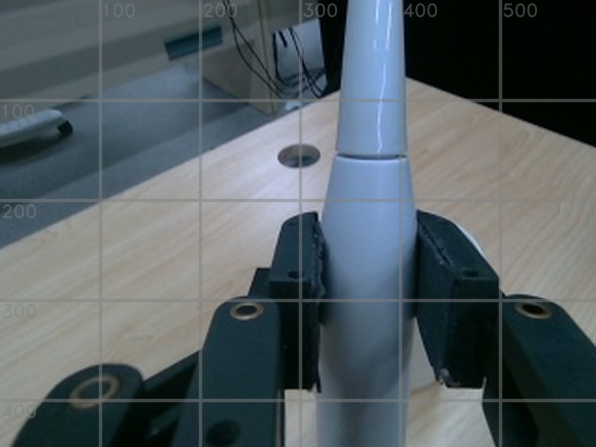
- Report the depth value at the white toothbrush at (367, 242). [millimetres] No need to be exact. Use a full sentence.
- From the lens, the white toothbrush at (367, 242) is about 91 millimeters away.
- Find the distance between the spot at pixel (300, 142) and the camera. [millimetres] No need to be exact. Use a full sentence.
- From where the picture was taken, the spot at pixel (300, 142) is about 490 millimeters away.
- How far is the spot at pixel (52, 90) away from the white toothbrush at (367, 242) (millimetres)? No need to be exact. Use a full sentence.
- The spot at pixel (52, 90) and the white toothbrush at (367, 242) sit about 1428 millimeters from each other.
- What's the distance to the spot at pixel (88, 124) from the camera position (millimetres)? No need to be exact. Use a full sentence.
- The range from the camera to the spot at pixel (88, 124) is 1848 millimeters.
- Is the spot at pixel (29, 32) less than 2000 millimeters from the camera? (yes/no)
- yes
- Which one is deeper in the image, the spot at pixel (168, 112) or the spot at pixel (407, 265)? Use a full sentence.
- Comparing how far the spot at pixel (407, 265) and the spot at pixel (168, 112) are from the camera, the farther is the spot at pixel (168, 112).
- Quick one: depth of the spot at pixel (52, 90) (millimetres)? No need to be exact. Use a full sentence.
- The image puts the spot at pixel (52, 90) at a depth of 1242 millimeters.
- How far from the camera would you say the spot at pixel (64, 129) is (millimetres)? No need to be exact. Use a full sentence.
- The spot at pixel (64, 129) lies at roughly 1785 millimeters from the camera.
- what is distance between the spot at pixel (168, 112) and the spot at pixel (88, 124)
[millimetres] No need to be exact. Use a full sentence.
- The distance separating the spot at pixel (168, 112) and the spot at pixel (88, 124) is roughly 351 millimeters.
